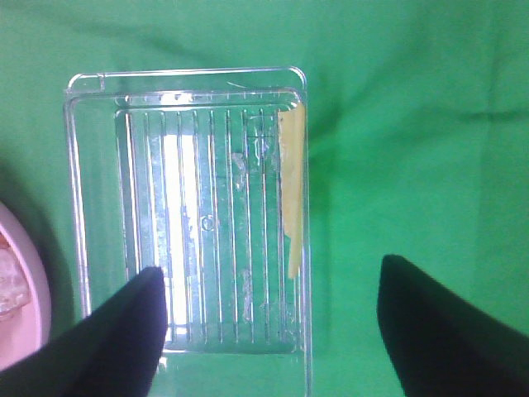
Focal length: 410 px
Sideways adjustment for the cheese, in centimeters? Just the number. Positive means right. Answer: 2.1
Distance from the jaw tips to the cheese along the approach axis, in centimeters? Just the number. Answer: 14.6
